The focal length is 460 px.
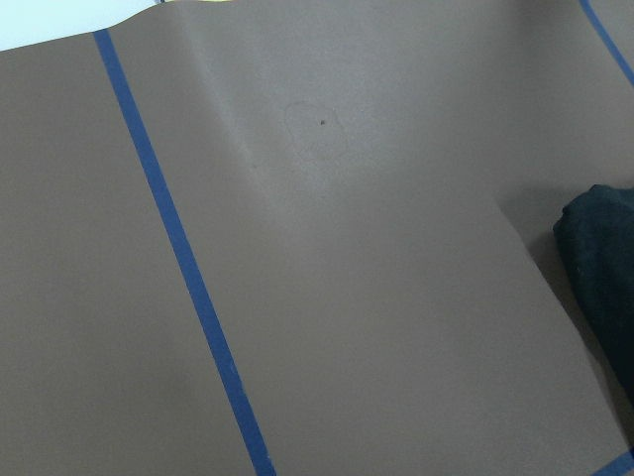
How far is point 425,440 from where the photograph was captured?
27.6 centimetres

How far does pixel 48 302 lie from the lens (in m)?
0.263

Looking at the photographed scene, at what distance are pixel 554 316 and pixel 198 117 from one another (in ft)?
0.913

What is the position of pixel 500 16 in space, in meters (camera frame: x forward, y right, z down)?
(0.389, 0.155, -0.190)

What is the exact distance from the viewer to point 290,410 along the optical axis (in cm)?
26.8

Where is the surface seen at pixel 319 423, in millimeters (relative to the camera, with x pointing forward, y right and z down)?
(268, 1, 107)

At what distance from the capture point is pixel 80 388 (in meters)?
0.253

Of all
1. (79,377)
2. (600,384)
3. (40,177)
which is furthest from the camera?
(600,384)

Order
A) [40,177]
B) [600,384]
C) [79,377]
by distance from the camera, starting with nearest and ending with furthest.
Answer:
[79,377] → [40,177] → [600,384]

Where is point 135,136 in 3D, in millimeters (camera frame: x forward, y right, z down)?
(302, -119, -68)

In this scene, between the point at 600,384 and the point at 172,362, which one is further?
the point at 600,384

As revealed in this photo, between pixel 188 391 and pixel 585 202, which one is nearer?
pixel 188 391

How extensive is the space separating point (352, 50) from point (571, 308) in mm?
246

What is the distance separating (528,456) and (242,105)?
294 millimetres

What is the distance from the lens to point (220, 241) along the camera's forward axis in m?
0.291

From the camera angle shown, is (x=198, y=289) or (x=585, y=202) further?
(x=585, y=202)

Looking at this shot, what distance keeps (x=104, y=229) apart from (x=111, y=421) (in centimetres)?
11.1

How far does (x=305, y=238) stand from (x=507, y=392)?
6.37 inches

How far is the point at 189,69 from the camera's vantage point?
0.323m

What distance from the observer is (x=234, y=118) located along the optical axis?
318 mm

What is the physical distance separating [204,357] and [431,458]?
0.482ft

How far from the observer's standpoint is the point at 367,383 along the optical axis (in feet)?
0.918

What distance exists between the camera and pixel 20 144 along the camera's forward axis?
0.287 meters
